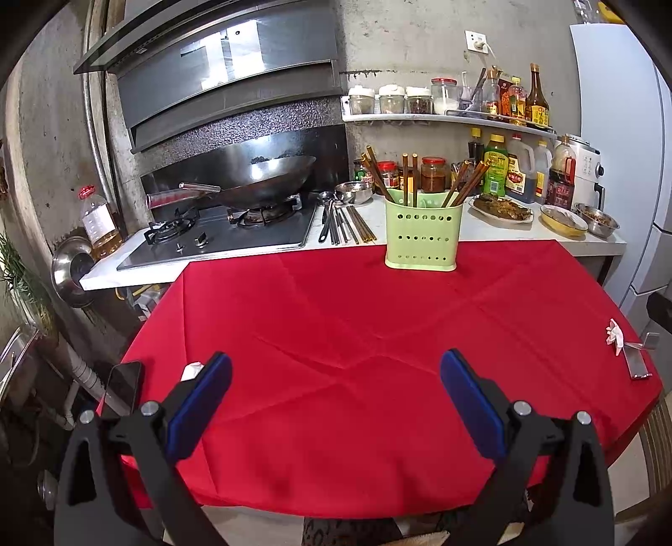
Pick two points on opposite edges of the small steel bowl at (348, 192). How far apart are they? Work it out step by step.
Physical span ≈ 12.5 cm
Edges: (334, 192), (373, 192)
Span in pixels = 373 − 334 = 39 px
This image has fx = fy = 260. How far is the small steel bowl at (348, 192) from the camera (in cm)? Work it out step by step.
Depth = focal length × physical span / span in pixels = 260 × 12.5 / 39 = 83.3 cm
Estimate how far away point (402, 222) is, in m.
0.434
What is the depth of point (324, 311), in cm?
41.6
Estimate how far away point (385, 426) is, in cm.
25.2
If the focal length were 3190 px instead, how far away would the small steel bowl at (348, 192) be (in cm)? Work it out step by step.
Depth = focal length × physical span / span in pixels = 3190 × 12.5 / 39 = 1022.4 cm
